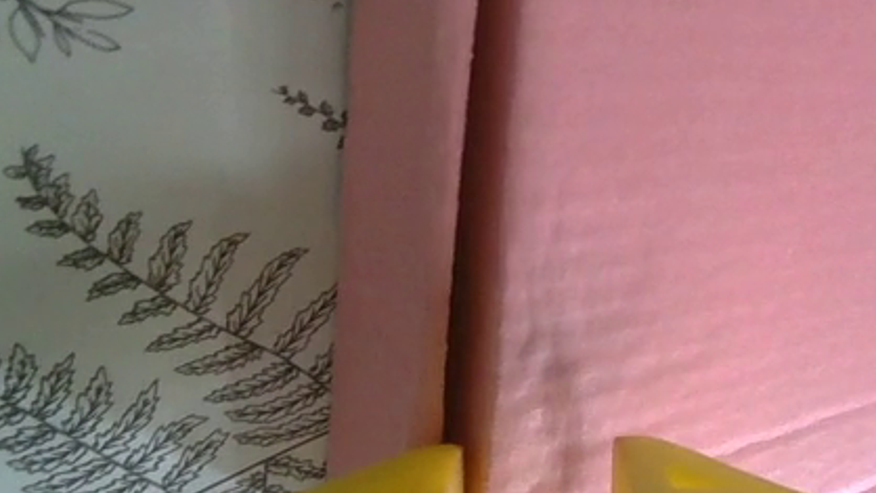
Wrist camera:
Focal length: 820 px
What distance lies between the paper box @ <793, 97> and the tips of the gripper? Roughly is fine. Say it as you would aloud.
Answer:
six centimetres
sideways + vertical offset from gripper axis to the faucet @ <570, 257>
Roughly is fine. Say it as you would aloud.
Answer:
not visible
